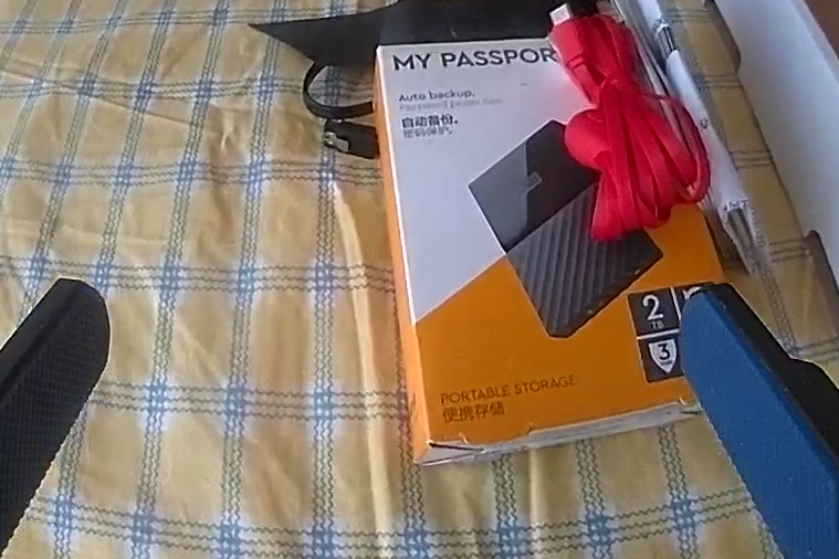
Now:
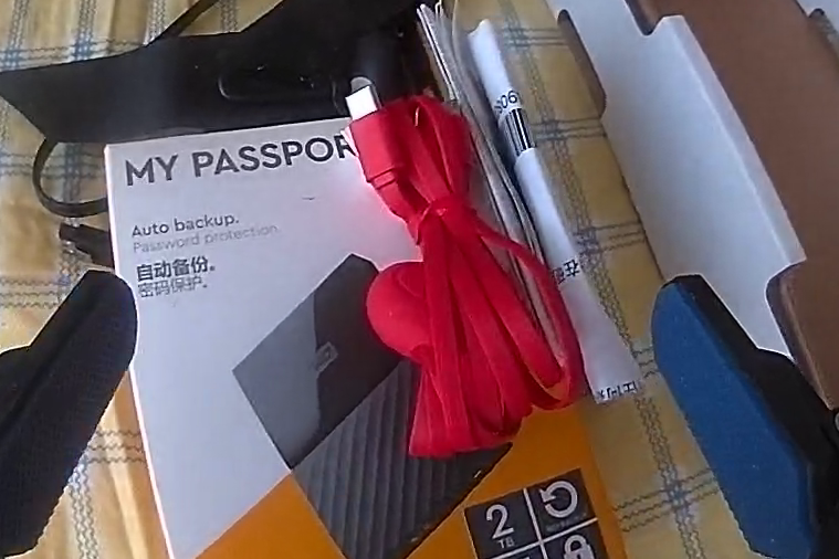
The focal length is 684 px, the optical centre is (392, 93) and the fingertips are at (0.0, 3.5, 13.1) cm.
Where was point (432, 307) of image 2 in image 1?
[610, 134]
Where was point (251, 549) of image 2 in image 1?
[472, 308]
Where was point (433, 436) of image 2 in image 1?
[609, 214]
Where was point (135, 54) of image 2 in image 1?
[381, 10]
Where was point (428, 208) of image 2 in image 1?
[606, 80]
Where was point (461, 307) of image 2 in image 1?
[631, 133]
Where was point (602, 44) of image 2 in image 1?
[736, 13]
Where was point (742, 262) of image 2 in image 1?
out of view
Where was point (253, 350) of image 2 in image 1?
[483, 174]
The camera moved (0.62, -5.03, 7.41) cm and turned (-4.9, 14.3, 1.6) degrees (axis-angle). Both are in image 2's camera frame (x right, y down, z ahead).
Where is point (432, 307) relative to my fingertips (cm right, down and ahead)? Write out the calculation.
Match in image 1: (610, 134)
Lens distortion: small
Corrected for the turn = (610, 134) rotated by (4.9, -14.3, -1.6) degrees = (432, 71)
Disparity in y = 71 - 307 = -236 px
Pixels from centre = 71 - 93 = -22 px
Depth = (focal length * move down - pixels from centre * move ahead) / disparity = (684 * (-5.03) - (-22) * 7.41) / (-236) = (-3440.52 - (-163.02)) / (-236) = -3277.5 / (-236) = 13.9 cm
Right of the camera ~ 0.8 cm
Down from the camera ~ 4.5 cm
Offset = (right, down, depth) - fingertips = (0.8, 4.5, 13.9) - (0.0, 3.5, 13.1) = (0.8, 1.0, 0.8) cm
Is that point where the fingertips would close? maybe
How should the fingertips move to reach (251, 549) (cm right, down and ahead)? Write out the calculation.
Match in image 1: (472, 308)
Lens distortion: too large to triangulate
Depth ~ 11.7 cm
Right of the camera ~ -2.9 cm
Down from the camera ~ 9.5 cm
Offset = (right, down, depth) - fingertips = (-2.9, 9.5, 11.7) - (0.0, 3.5, 13.1) = (-2.9, 6.0, -1.4) cm
Is that point where the fingertips would close? no
